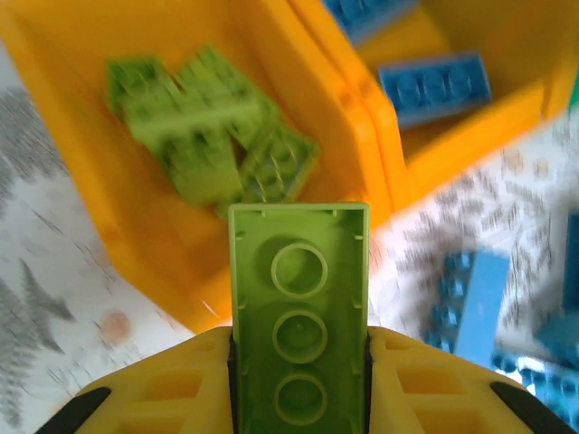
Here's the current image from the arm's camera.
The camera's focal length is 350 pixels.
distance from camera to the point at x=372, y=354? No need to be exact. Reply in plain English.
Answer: Somewhere near 3 inches.
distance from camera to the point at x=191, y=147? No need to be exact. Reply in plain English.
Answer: Somewhere near 7 inches.
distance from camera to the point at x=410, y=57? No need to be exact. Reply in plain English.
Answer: Somewhere near 9 inches.
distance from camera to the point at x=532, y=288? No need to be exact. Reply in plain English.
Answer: Somewhere near 8 inches.
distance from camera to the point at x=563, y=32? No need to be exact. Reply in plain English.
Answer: Somewhere near 7 inches.
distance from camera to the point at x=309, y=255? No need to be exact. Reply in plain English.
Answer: Somewhere near 3 inches.
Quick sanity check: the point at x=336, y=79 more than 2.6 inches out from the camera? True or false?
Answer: True.
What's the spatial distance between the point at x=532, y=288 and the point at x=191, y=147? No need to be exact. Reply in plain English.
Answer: About 9 inches apart.
